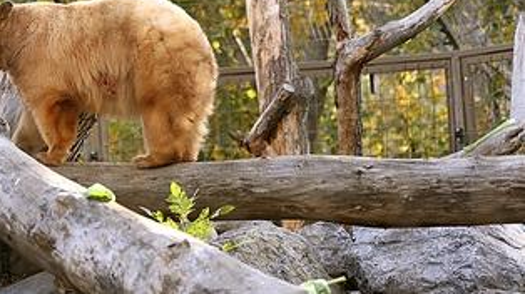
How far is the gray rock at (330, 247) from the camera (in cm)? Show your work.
Endpoints: (330, 222), (330, 276)
Physical size: about 24.2 cm
Apparent size = 276 - 222 = 54 px
Focal length: about 3350 px
Distance = focal length * physical size / apparent size = 3350 * 24.2 / 54 = 1501.3 cm
